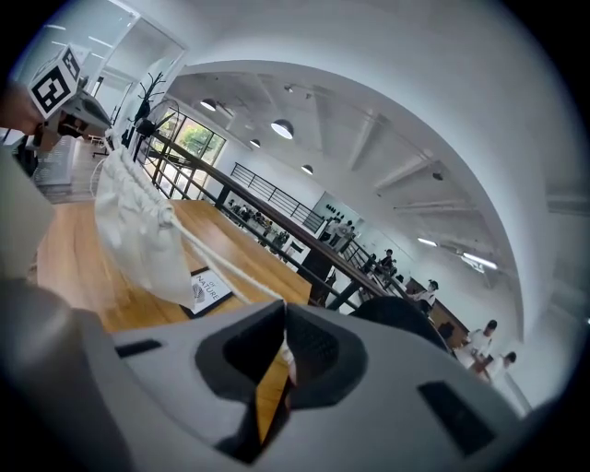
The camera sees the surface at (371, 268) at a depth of 3.74 meters.
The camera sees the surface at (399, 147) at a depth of 2.56 meters.
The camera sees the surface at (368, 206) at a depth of 5.48 meters.
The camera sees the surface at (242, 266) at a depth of 0.64 meters.
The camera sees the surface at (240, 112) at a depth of 3.89 meters.
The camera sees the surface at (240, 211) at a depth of 7.76 meters.
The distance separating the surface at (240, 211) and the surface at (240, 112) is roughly 5.06 meters.
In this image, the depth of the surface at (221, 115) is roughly 3.79 meters.
